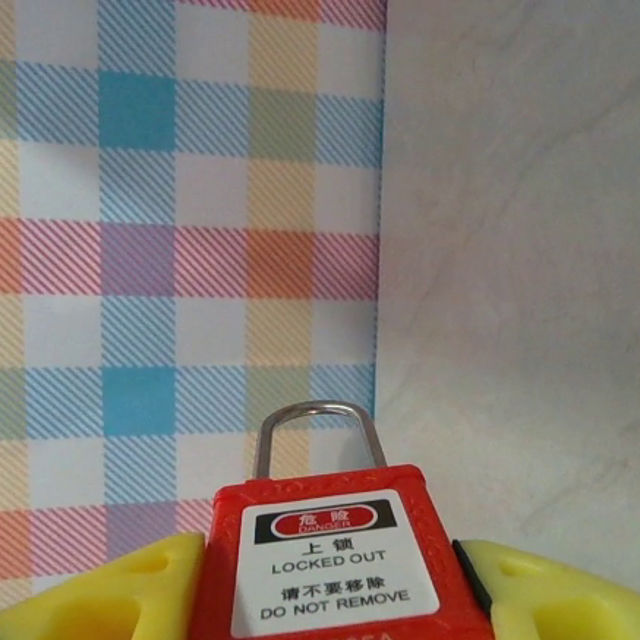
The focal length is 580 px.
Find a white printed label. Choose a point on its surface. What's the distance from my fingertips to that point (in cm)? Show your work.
Where the fingertips would meet: at (334, 570), depth ~ 9.3 cm
White printed label: at (337, 560), depth ~ 8.3 cm
Forward = object depth - fingertip depth = 8.3 - 9.3 = -1.0 cm
Right of the fingertips ~ 0.0 cm
Down from the fingertips ~ -0.5 cm
Total distance = sqrt(forward**2 + right**2 + down**2) = sqrt((-1.0)**2 + 0.0**2 + (-0.5)**2) = 1.1 cm
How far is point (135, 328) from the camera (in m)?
0.702
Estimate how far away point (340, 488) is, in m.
0.098
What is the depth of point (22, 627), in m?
0.065
